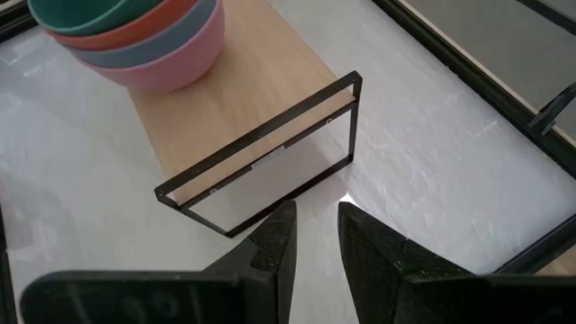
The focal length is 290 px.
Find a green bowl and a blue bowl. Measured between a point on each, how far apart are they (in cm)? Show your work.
Green bowl: at (73, 17), depth ≈ 26.4 cm
Blue bowl: at (142, 52), depth ≈ 23.9 cm
Gap in the image plane ≈ 8.9 cm
Depth gap = 26.4 - 23.9 = 2.5 cm
Straight-line distance = √(gap in the image plane² + depth gap²) = √(8.9² + 2.5²) = 9.2 cm
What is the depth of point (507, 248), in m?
0.34
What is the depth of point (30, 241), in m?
0.44
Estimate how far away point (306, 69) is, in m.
0.31
